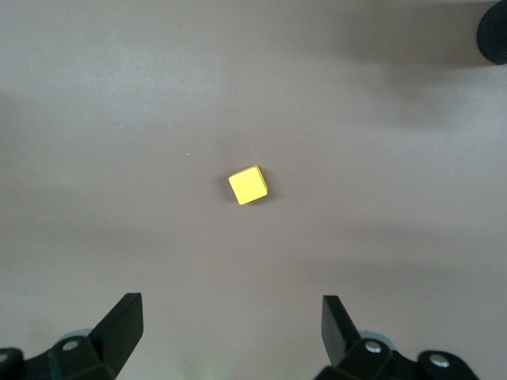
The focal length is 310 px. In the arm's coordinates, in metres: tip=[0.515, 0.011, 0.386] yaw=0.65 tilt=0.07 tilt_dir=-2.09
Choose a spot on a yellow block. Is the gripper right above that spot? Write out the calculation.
Yellow block: at (248, 184)
Spot straight below the gripper: (260, 197)
Offset right in the image ≈ -0.019 m
Offset up in the image ≈ 0.022 m
Image right, in the arm's axes = (cos(yaw), sin(yaw)) = (cos(0.65), sin(0.65)) = (0.796, 0.605)
Image up, in the arm's axes = (-sin(yaw), cos(yaw)) = (-0.605, 0.796)
Move = offset right × image right + offset up × image up = -0.019 × (0.796, 0.605) + 0.022 × (-0.605, 0.796) = (-0.028, 0.006) m
Target = tip + move = (0.515, 0.011) + (-0.028, 0.006) = (0.487, 0.017) m
Length of the move = √((-0.028)² + 0.006²) = 0.029 m
Lined up (within 0.02 m)? 0.029 ≥ 0.02, so no
